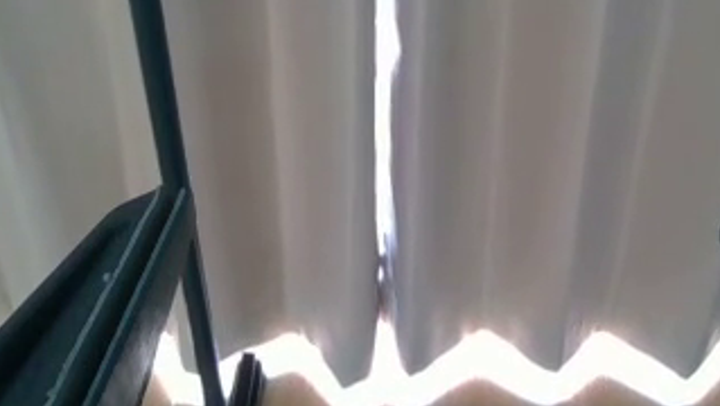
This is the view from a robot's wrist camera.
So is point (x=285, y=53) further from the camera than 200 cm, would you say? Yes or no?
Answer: no
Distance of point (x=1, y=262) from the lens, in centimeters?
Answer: around 101 cm
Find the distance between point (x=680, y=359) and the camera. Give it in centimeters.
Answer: around 98 cm
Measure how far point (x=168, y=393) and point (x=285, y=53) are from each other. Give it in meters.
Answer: around 0.51 m
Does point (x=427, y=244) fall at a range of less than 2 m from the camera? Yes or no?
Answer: yes
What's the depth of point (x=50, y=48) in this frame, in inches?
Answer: around 31 in
